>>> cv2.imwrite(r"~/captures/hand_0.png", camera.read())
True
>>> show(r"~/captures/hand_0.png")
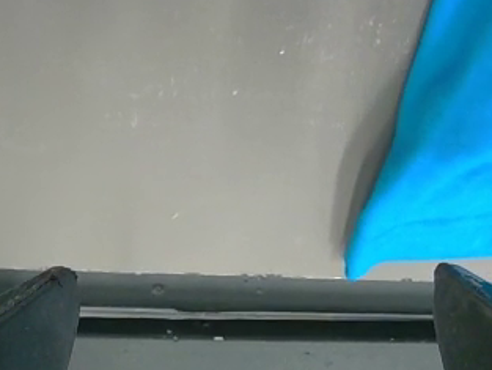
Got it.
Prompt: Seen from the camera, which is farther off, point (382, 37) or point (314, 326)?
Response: point (314, 326)

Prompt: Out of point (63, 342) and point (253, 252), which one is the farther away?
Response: point (253, 252)

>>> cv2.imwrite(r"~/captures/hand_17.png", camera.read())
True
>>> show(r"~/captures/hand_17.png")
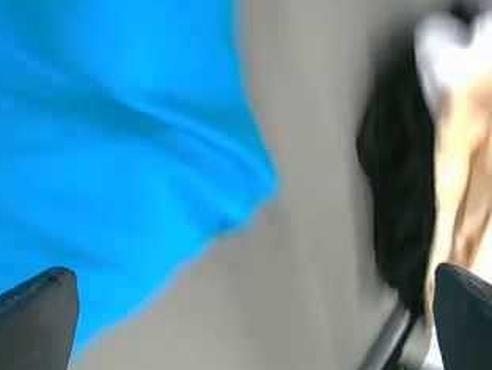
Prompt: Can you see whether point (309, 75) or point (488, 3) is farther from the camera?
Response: point (488, 3)

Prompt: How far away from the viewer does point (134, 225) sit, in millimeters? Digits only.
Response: 252

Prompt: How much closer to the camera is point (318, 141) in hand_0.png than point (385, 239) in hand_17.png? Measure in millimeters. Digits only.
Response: 296

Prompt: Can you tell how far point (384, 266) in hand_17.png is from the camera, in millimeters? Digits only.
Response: 567

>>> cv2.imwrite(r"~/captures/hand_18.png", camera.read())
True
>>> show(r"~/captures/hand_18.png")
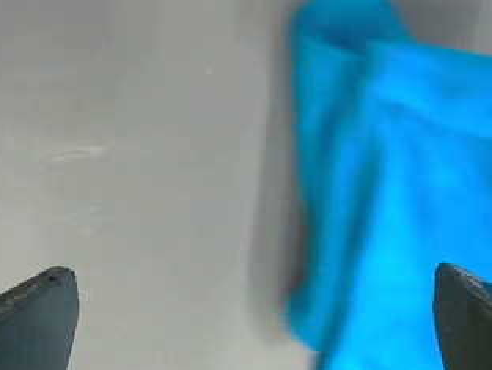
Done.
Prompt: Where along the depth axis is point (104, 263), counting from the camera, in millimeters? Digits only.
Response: 272

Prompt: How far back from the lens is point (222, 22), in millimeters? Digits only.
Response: 272

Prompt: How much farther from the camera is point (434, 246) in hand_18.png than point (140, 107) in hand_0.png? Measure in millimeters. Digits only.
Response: 61

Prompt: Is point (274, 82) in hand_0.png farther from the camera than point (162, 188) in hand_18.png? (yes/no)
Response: No.

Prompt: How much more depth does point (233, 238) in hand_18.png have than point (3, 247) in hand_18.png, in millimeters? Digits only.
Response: 74

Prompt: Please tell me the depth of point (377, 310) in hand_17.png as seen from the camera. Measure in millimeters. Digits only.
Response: 602

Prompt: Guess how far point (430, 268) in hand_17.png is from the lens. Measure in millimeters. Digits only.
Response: 529

